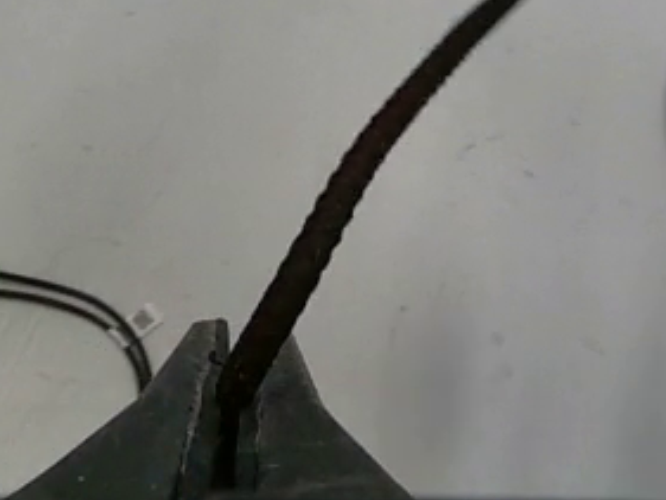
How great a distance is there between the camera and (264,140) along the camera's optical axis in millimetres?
442

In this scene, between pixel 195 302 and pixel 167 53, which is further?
pixel 167 53

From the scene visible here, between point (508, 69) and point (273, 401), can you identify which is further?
point (508, 69)

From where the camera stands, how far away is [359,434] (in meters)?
0.390

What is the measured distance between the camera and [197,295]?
39.4 cm

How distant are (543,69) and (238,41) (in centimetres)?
17.8

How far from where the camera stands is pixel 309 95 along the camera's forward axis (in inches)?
18.28

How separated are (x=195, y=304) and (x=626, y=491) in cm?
21.5

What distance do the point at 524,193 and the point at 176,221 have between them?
7.26 inches

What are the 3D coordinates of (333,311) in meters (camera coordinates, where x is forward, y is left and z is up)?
(0.413, 0.000, -0.027)

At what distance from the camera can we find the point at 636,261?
0.488 metres

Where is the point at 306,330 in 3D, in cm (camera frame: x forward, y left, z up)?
(40.4, 1.2, -3.5)

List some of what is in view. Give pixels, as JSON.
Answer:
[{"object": "cable", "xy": [373, 157]}]

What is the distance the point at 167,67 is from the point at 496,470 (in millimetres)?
239

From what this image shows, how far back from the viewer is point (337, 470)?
8.8 centimetres

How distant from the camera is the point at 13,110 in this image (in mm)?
403

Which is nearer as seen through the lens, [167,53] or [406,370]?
[406,370]

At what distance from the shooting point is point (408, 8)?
1.694 ft
